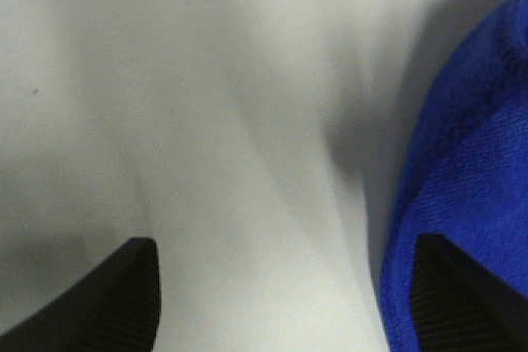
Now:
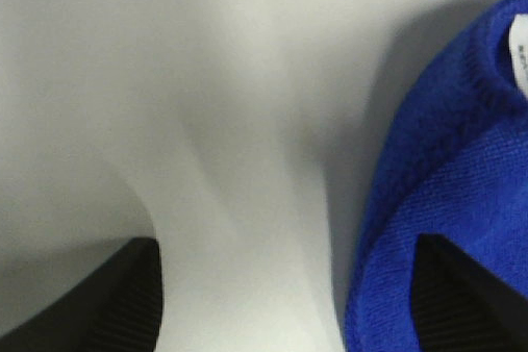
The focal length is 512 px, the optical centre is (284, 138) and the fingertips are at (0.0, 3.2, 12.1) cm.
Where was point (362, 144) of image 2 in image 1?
[397, 121]
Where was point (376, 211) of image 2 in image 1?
[410, 179]
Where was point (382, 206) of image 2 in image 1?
[416, 173]
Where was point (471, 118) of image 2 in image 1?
[500, 87]
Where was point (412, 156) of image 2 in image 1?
[445, 125]
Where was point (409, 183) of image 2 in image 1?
[442, 151]
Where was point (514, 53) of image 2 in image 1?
out of view
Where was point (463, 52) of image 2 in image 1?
[494, 28]
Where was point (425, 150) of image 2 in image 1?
[457, 118]
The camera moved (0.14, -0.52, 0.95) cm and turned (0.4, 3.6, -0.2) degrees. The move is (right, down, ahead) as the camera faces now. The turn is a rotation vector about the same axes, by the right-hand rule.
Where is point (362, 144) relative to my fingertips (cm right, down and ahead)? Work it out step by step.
In image 1: (397, 121)
Lens distortion: small
With the camera's turn undone = (397, 121) rotated by (-0.4, -3.6, 0.2) degrees = (364, 125)
Shift in y = 125 - 144 = -19 px
Pixels from centre = 125 - 138 = -13 px
Depth = (focal length * move down - pixels from centre * move ahead) / shift = (512 * (-0.52) - (-13) * 0.95) / (-19) = (-266.24 - (-12.35)) / (-19) = -253.89 / (-19) = 13.4 cm
Right of the camera = (x - centre x) * depth / focal length = (362 - 284) * 13.4 / 512 = 2.0 cm
Down from the camera = (y - centre y) * depth / focal length = (144 - 138) * 13.4 / 512 = 0.2 cm
From the fingertips = (right, down, depth) - fingertips = (2.0, 0.2, 13.4) - (0.0, 3.2, 12.1) = (2.0, -3.0, 1.3) cm
If I closed now, would that point be between the fingertips? no
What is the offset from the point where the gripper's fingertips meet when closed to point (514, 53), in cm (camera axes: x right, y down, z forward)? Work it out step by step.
In image 1: out of view, so can't triangulate
Estimated depth: about 13.3 cm
Right of the camera = (x - centre x) * depth / focal length = (514 - 284) * 13.3 / 512 = 6.0 cm
Down from the camera = (y - centre y) * depth / focal length = (53 - 138) * 13.3 / 512 = -2.2 cm
From the fingertips = (right, down, depth) - fingertips = (6.0, -2.2, 13.3) - (0.0, 3.2, 12.1) = (6.0, -5.4, 1.2) cm
If I closed now, would that point be between the fingertips? no
